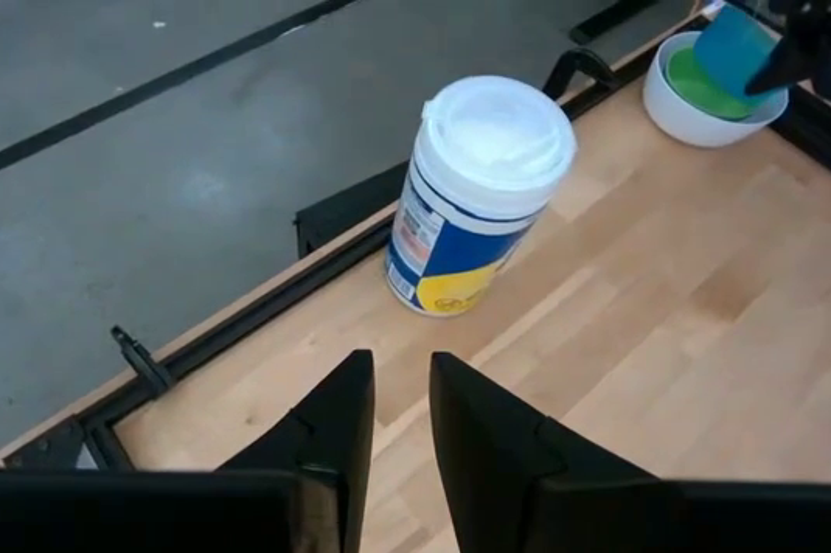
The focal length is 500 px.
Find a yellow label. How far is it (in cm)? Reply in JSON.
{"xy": [449, 292], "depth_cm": 45.3}
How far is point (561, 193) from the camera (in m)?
0.587
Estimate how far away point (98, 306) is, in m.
1.403
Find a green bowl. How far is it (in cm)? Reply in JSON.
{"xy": [705, 95], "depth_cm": 59.6}
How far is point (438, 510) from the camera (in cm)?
42.6
